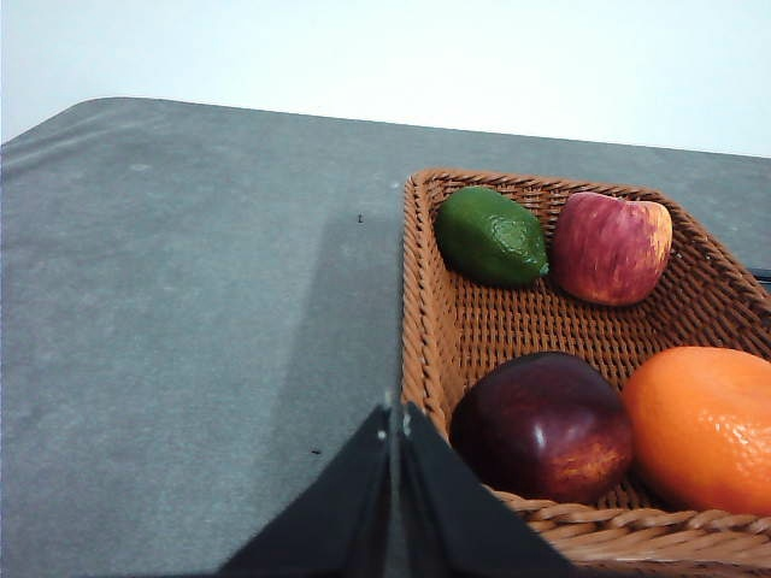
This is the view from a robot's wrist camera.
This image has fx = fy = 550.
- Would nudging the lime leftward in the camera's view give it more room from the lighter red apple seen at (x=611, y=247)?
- yes
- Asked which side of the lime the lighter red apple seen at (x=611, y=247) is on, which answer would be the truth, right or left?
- right
